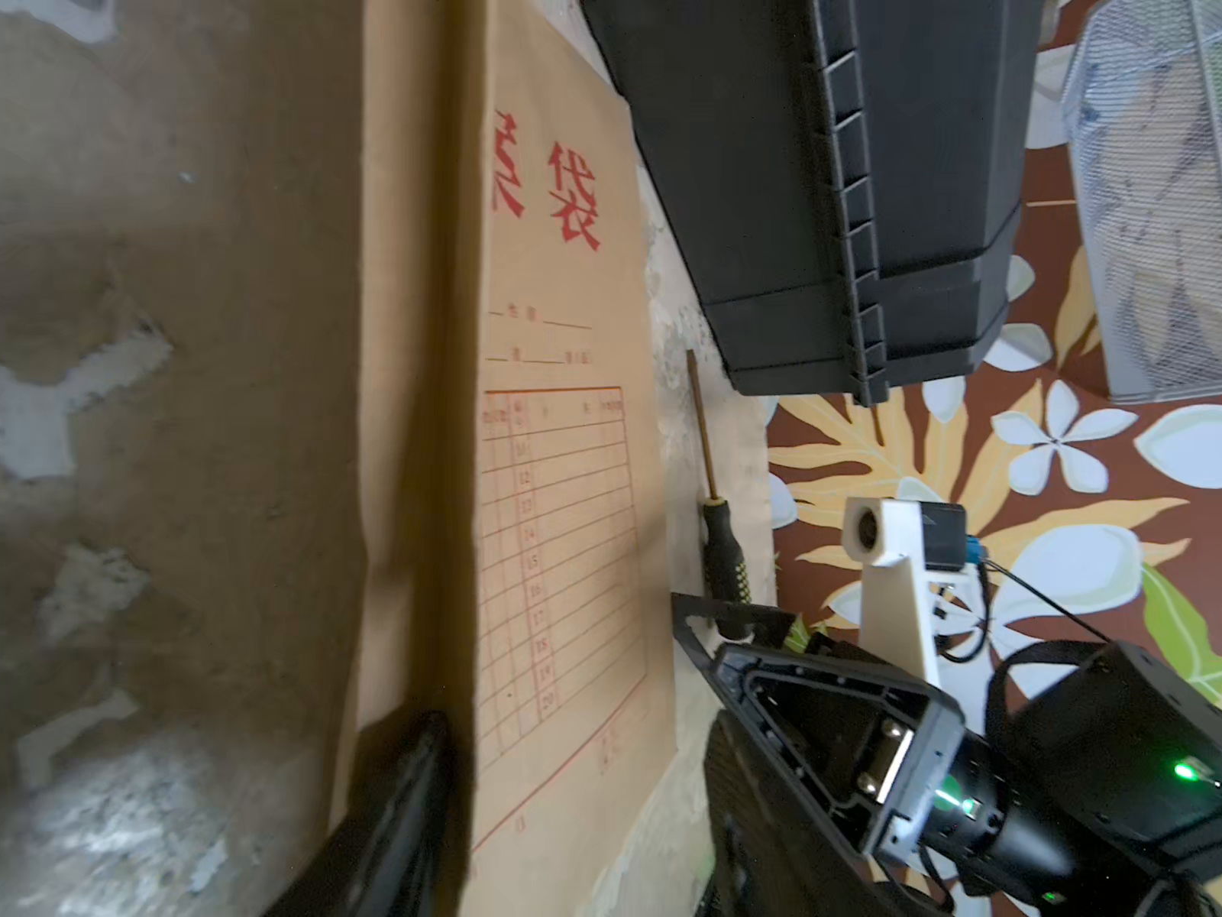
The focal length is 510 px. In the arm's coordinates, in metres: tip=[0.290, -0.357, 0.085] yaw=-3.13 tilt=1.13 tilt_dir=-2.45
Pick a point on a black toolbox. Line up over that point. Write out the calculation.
Black toolbox: pixel (829, 122)
Going straight down, the gripper lands at: (347, 682)
Gap right in the image ~ 0.163 m
Gap up in the image ~ 0.215 m
Image right, in the arm's axes = (cos(yaw), sin(yaw)) = (cos(-3.13), sin(-3.13)) = (-1.000, -0.012)
Image up, in the arm's axes = (-sin(yaw), cos(yaw)) = (0.012, -1.000)
Move = gap right * image right + gap up * image up = 0.163 * (-1.000, -0.012) + 0.215 * (0.012, -1.000) = (-0.160, -0.217) m
New position = tip + move = (0.290, -0.357) + (-0.160, -0.217) = (0.130, -0.574) m
Distance to move = sqrt((-0.160)**2 + (-0.217)**2) = 0.270 m
Already lined up (within 0.02 m)? 0.270 >= 0.02, so no
